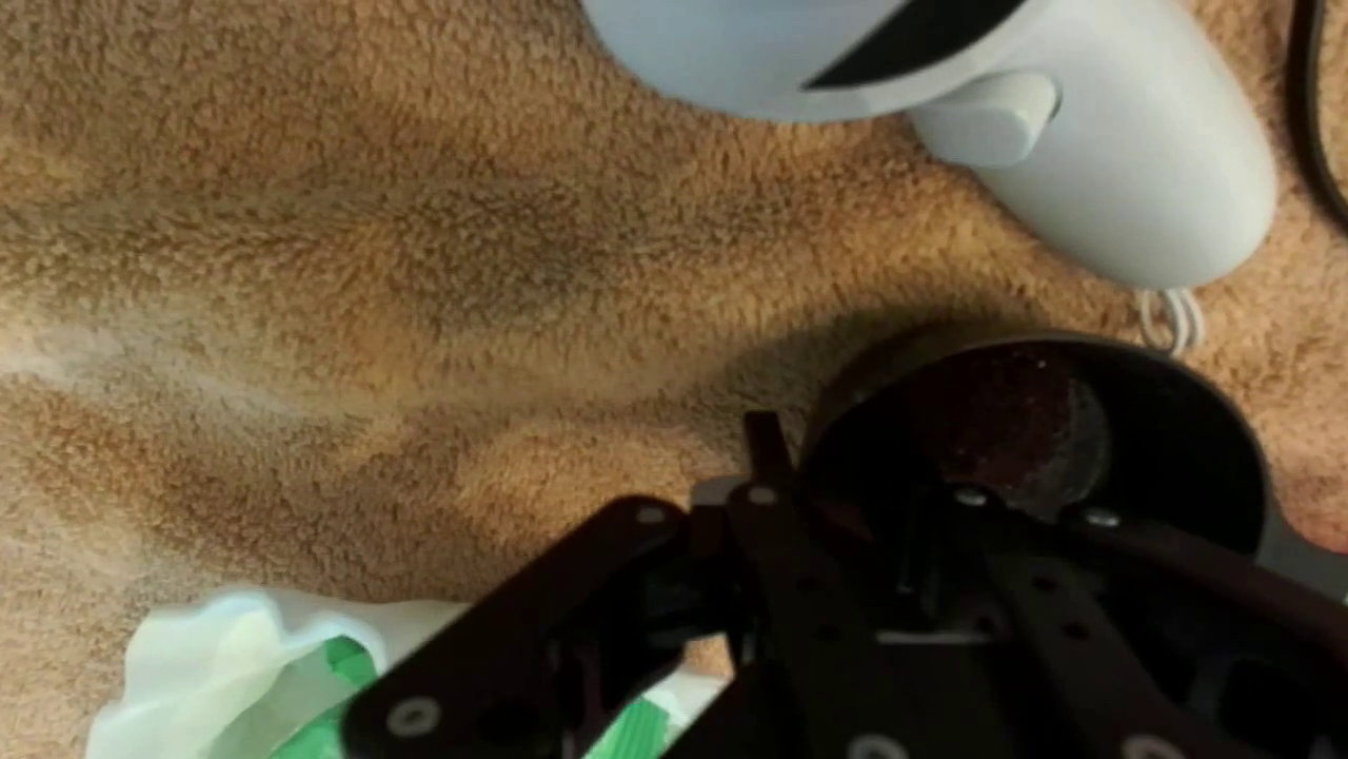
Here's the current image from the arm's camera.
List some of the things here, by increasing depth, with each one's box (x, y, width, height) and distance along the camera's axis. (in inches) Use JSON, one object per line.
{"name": "white vr controller", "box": [583, 0, 692, 290], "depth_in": 5.0}
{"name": "black cable", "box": [1286, 0, 62, 233], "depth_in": 5.9}
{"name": "brown fleece blanket", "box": [0, 0, 1348, 759], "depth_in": 6.1}
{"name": "black mug", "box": [800, 324, 548, 278], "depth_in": 6.1}

